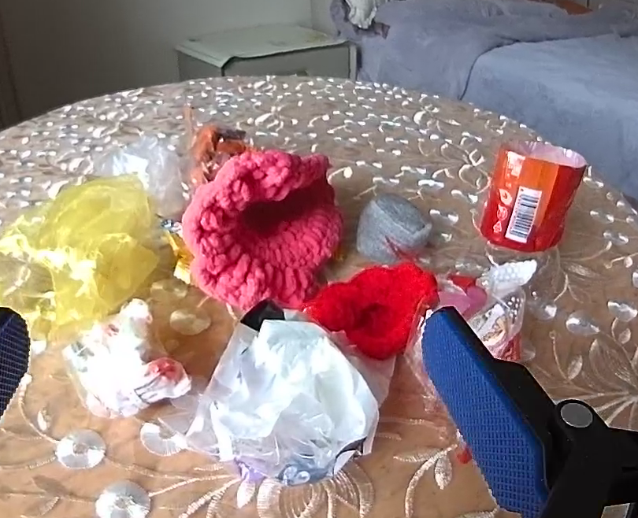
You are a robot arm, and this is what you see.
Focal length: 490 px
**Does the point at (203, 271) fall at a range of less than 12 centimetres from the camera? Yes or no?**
no

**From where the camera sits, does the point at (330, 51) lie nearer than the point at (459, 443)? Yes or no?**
no

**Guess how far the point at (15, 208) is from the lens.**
38.4 centimetres

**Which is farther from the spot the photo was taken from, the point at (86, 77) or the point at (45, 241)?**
the point at (86, 77)

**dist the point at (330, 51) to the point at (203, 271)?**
132.2 centimetres

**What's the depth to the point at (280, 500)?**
20.2 centimetres

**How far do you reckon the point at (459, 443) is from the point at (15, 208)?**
40.7 centimetres

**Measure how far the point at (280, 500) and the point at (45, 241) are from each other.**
18.0 centimetres

